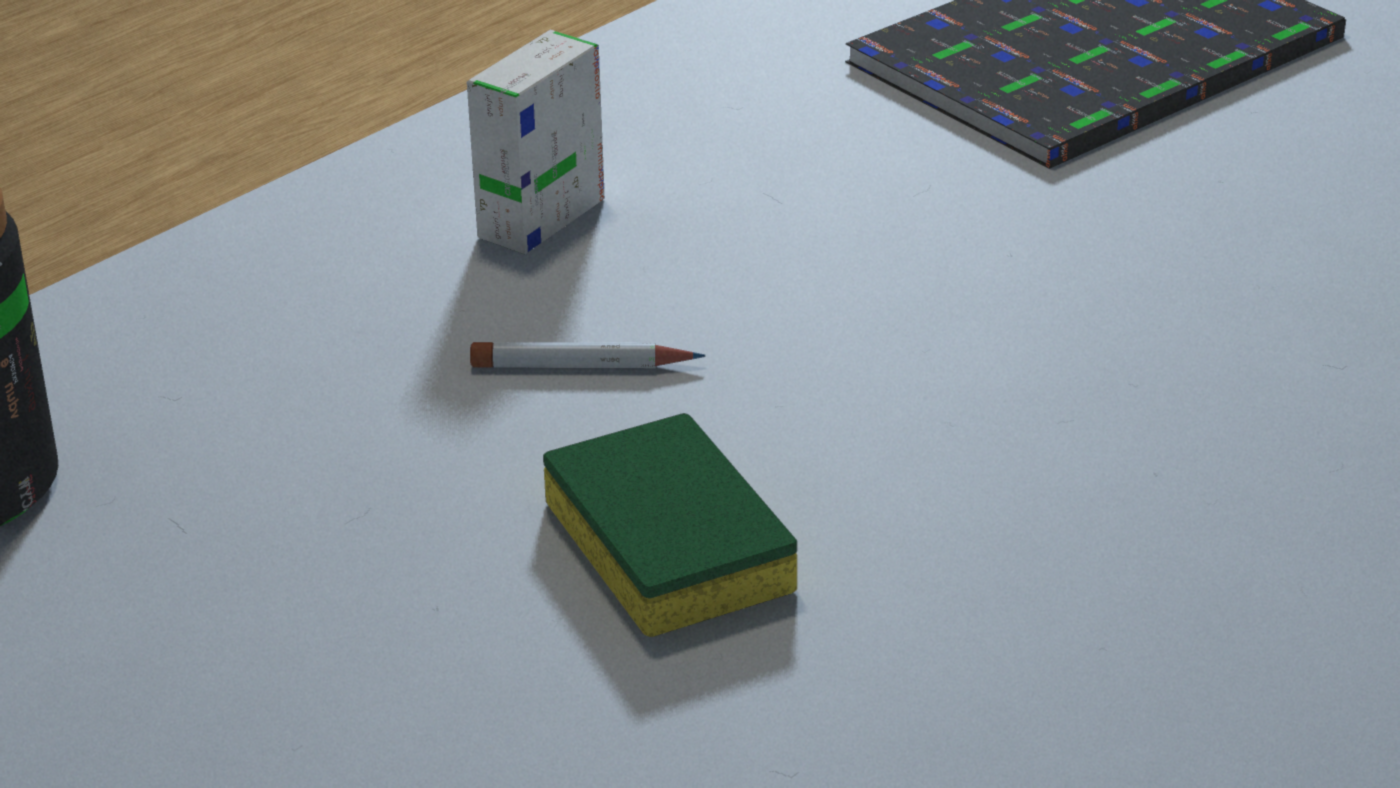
For the sponge at column 670, row 524 and the book at column 1084, row 62, which is farther from the camera?
Answer: book
Is the box at column 536, row 140 further back in the scene than the surface at column 321, row 660?
Answer: yes
From where the camera sits, does the surface at column 1044, row 105 lie nearer than the surface at column 1129, row 408?
Answer: no
what is distance between the book at column 1084, row 62 and the surface at column 1044, row 105
In meters, please.
Answer: 0.06
How far is the surface at column 34, row 283 from where the picture was taken, in meters?
Answer: 3.04
How much farther into the scene does the surface at column 920, row 35 lie than the surface at column 1311, row 452, in meters?
Answer: 0.31
Please tell me the depth of the marker at column 575, row 355 as seen from the camera. In meters, please.
Answer: 1.26
Camera-to-surface at column 588, row 139 range, in meters?
Answer: 1.36
